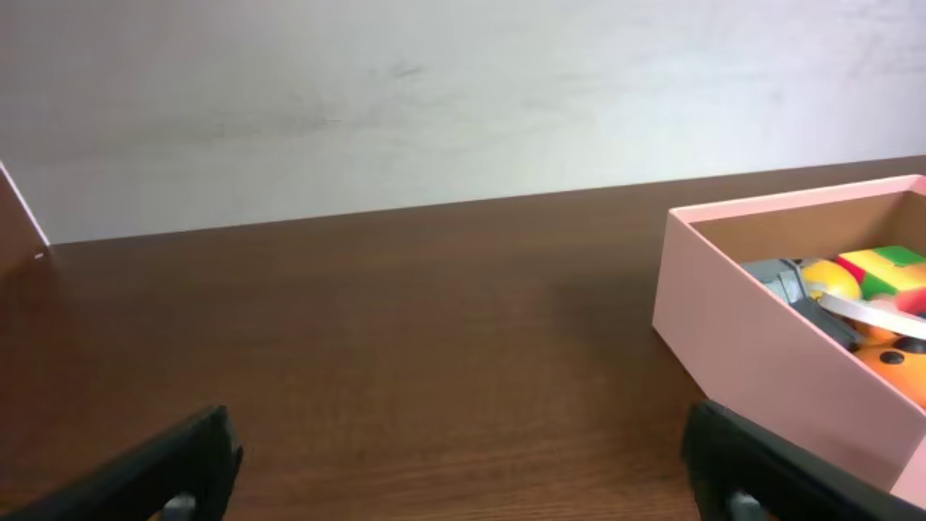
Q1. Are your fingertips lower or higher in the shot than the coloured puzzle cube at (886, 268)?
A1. lower

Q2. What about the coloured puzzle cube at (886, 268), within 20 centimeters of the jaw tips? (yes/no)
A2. no

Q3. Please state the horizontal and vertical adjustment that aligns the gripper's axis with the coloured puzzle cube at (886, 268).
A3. right: 29.4 centimeters / down: 7.4 centimeters

